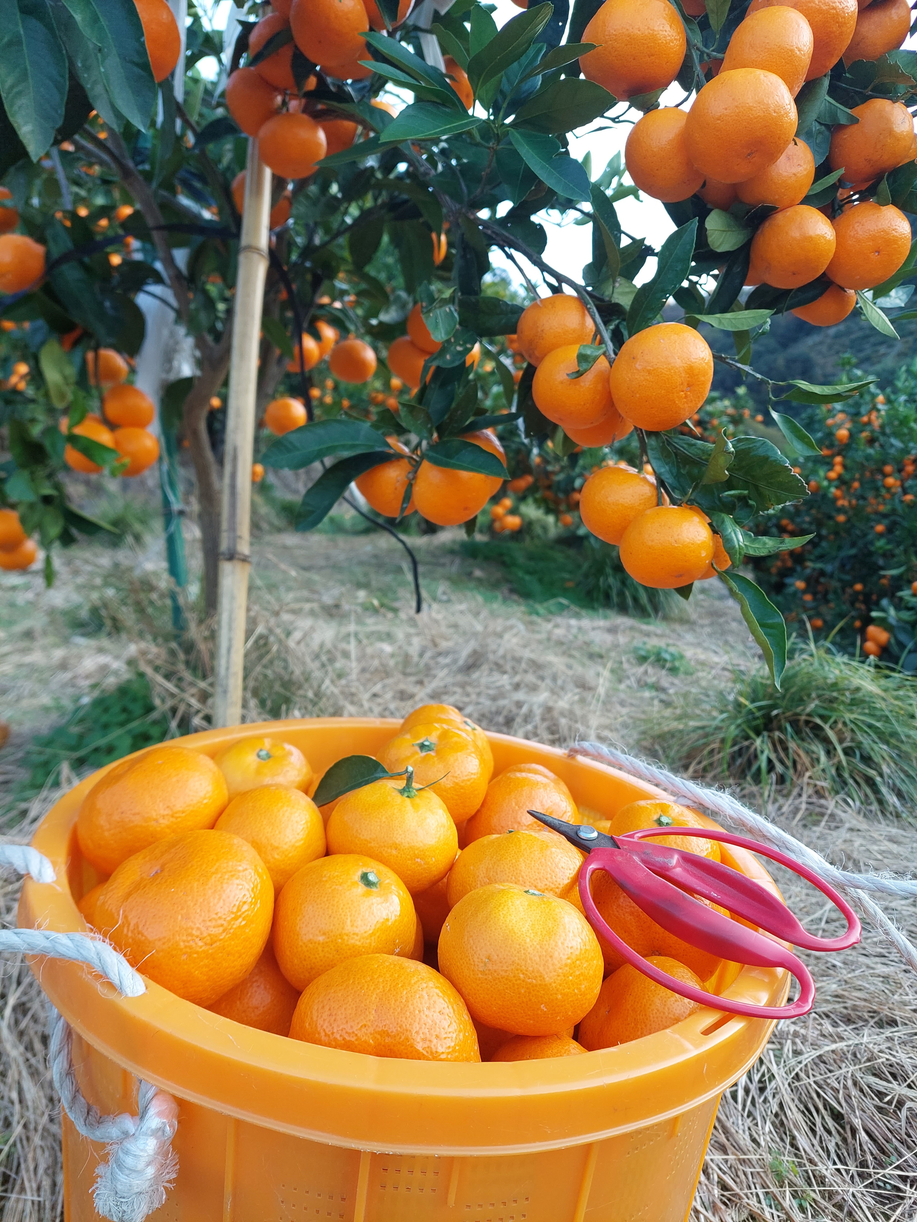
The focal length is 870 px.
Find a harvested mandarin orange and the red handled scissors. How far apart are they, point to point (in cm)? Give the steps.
Harvested mandarin orange: pixel (385, 1011), depth ≈ 34.7 cm
Red handled scissors: pixel (702, 923), depth ≈ 37.2 cm
Offset in the image plane ≈ 13.6 cm
Depth offset = 37.2 - 34.7 = 2.5 cm
Straight-line distance = sqrt(offset in the image plane^2 + depth offset^2) = sqrt(13.6^2 + 2.5^2) = 13.8 cm
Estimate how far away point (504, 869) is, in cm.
42.5
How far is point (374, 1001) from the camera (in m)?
0.350
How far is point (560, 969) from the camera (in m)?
0.365
